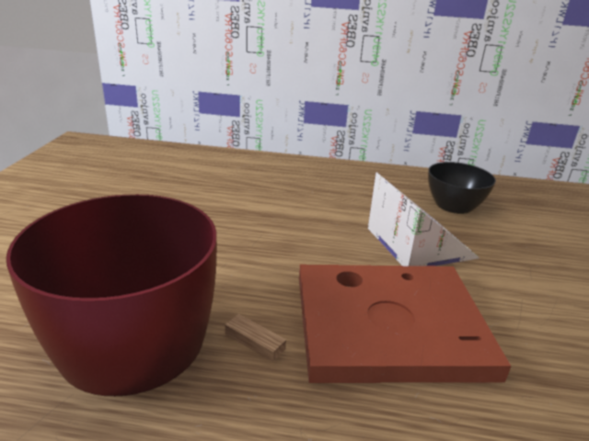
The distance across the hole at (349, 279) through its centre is 34 mm.
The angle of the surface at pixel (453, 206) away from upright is 30°.
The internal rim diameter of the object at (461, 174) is 109 mm.
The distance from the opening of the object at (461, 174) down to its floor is 54 mm.
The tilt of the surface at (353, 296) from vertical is 90°.
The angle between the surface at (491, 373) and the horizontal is 90°.
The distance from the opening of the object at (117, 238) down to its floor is 130 mm.
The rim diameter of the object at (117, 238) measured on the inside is 184 mm.
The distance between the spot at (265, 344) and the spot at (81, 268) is 227 mm.
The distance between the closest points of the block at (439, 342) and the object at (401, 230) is 22 mm.
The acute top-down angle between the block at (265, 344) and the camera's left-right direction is 35°.
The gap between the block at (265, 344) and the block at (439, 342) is 22 mm.
